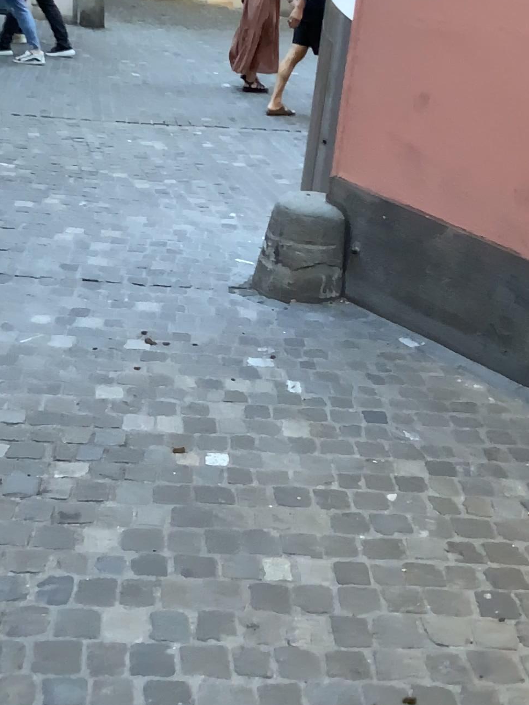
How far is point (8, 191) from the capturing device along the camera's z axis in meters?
4.70

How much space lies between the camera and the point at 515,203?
299 centimetres

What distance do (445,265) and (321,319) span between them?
550 millimetres

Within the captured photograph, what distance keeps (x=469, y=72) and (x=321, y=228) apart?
93 centimetres

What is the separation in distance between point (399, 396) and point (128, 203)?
7.69 ft

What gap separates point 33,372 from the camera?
2.85 m

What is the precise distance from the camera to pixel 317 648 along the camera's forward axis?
1.80 meters

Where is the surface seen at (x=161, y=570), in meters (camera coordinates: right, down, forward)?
(-0.24, 0.50, 1.99)

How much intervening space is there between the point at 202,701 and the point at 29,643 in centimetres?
37

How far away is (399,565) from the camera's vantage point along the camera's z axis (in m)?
2.10

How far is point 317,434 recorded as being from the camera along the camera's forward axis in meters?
2.67

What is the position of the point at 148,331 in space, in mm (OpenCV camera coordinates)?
(-437, -80, 3274)

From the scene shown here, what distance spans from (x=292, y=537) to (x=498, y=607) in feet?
1.63

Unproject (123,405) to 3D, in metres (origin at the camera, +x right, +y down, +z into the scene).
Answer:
(-0.44, 0.16, 2.70)

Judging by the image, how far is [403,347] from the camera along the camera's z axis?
3363 millimetres

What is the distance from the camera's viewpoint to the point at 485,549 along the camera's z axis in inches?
86.2

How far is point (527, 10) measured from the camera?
2795 mm

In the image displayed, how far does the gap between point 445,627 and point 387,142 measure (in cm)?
209
